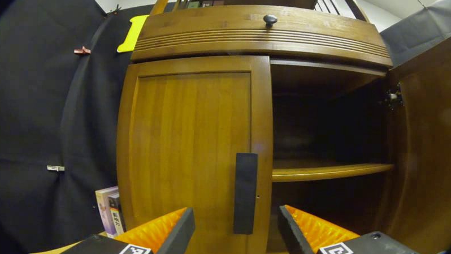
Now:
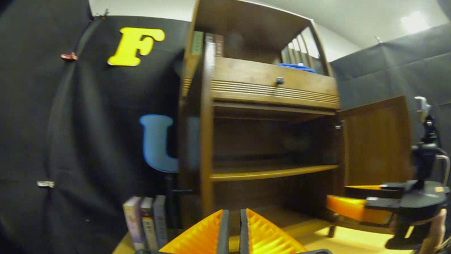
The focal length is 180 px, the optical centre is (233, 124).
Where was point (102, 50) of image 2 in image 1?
[113, 41]
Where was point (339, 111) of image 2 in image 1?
[391, 69]
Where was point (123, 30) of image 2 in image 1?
[132, 20]
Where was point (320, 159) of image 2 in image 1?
[368, 155]
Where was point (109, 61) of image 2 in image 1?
[118, 49]
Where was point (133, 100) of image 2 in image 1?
hidden
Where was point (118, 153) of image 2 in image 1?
hidden
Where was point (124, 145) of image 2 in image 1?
hidden
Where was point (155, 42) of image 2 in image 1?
hidden
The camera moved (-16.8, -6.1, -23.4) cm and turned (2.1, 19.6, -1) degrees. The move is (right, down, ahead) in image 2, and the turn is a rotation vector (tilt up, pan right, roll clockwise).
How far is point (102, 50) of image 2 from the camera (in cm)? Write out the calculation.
Match in image 1: (113, 41)
Lens distortion: too large to triangulate
Depth by eye ~ 75.8 cm
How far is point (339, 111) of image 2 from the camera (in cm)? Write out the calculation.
Match in image 1: (391, 69)
Lens distortion: too large to triangulate
Depth by eye ~ 58.8 cm
